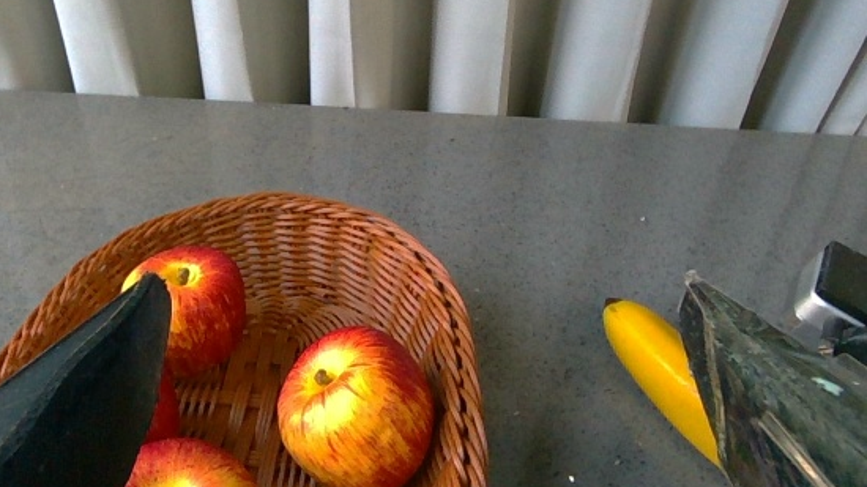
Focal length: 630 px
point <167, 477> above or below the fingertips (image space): Below
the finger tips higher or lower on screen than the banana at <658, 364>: Higher
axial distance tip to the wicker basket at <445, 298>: 18.1cm
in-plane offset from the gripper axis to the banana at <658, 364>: 16.2cm right; 21.0cm down
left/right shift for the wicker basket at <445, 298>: 3.7cm right
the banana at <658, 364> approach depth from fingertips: 17.7cm
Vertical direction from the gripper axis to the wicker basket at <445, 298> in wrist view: Down
